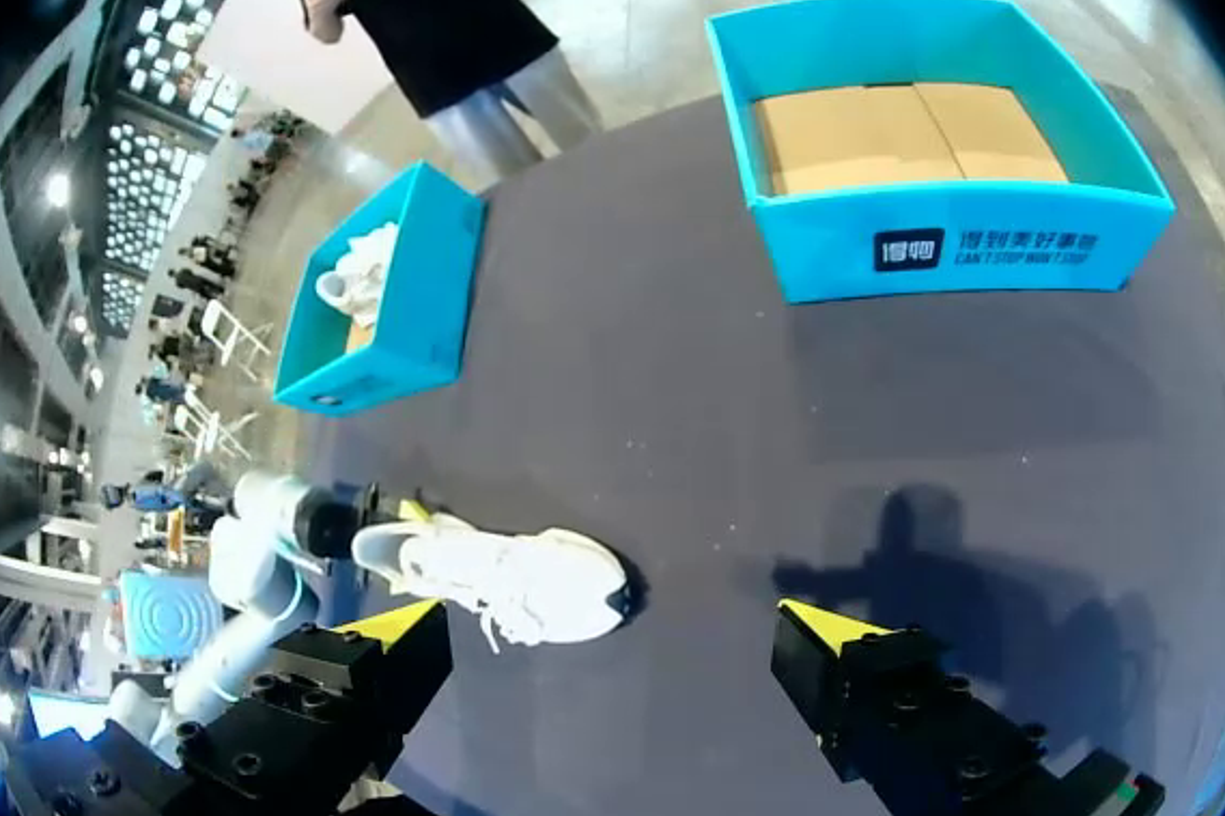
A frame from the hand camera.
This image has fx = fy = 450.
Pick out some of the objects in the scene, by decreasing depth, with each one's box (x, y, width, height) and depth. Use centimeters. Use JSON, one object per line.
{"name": "turquoise box", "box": [273, 161, 211, 255], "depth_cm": 50.2}
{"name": "brown cardboard box", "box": [754, 86, 208, 108], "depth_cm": 37.1}
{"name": "white sneaker", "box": [353, 515, 273, 137], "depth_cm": 36.6}

